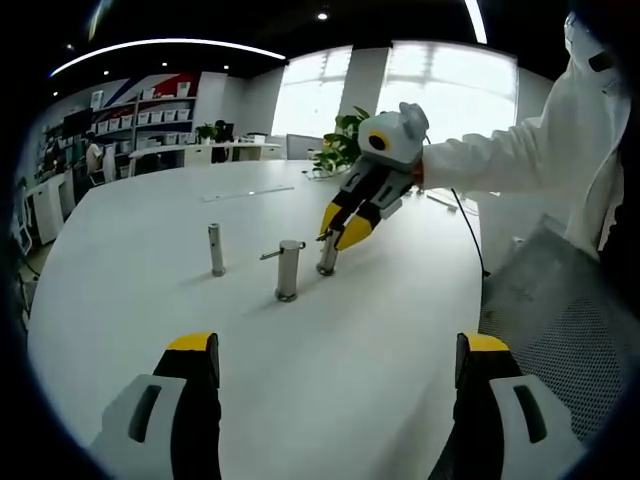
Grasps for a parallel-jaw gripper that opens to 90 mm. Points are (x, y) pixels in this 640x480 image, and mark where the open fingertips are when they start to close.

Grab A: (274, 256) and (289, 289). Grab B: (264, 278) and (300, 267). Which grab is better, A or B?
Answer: A

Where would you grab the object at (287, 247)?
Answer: [[249, 291], [309, 257]]

